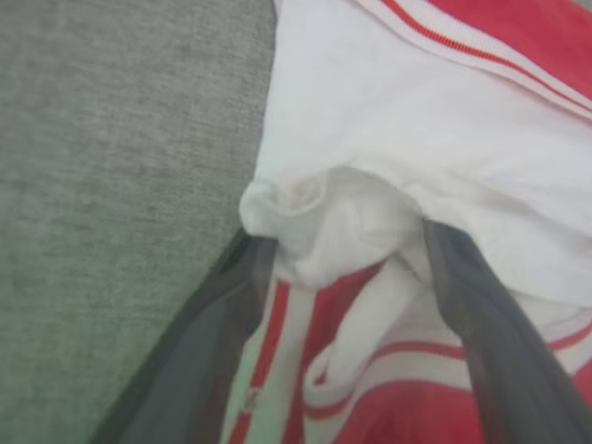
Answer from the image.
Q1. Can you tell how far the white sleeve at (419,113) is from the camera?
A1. Around 4.7 inches.

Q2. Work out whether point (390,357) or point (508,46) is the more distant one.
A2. Point (508,46) is the more distant one.

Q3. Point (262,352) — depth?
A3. It's about 4.0 inches away.

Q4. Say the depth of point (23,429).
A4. Its depth is about 3.7 inches.

